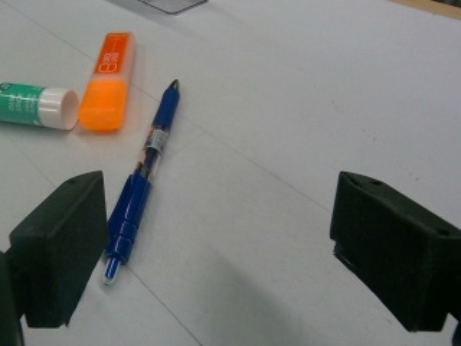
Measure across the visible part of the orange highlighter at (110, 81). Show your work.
Actual span ≈ 2.5 cm
Opposite edges: (91, 77), (127, 86)
Span in the image = sqrt((127 - 91)^2 + (86 - 77)^2) = 37 px
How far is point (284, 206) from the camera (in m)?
0.167
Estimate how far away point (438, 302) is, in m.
0.065
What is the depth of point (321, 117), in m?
0.213
